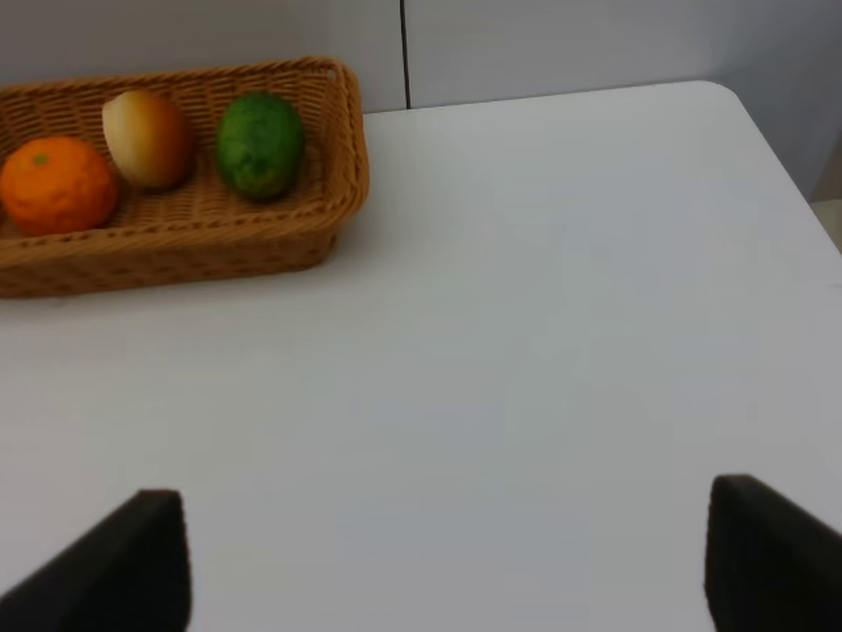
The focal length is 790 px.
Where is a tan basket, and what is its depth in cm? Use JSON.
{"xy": [188, 233], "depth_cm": 44.4}
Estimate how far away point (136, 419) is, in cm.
43.5
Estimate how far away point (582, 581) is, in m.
0.355
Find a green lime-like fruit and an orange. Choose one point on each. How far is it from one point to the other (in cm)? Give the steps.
Green lime-like fruit: pixel (261, 128), depth ~ 49.0 cm
Orange: pixel (57, 181), depth ~ 47.8 cm
Gap across the image ~ 12.4 cm
Depth gap = 49.0 - 47.8 = 1.2 cm
Straight-line distance = sqrt(gap across the image**2 + depth gap**2) = sqrt(12.4**2 + 1.2**2) = 12.5 cm
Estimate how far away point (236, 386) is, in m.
0.446
